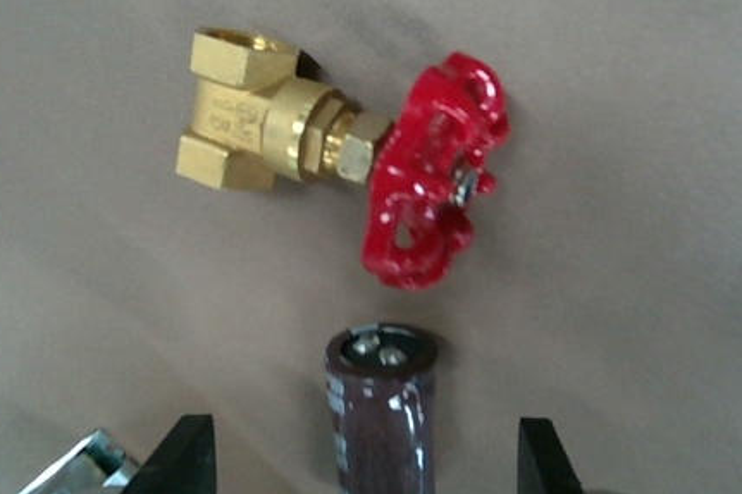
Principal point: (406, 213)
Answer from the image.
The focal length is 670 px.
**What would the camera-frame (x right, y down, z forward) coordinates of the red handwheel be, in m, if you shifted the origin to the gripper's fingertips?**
(0.014, -0.070, -0.039)

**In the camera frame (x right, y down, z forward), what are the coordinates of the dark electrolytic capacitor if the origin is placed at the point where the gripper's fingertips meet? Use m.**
(0.005, -0.004, 0.001)

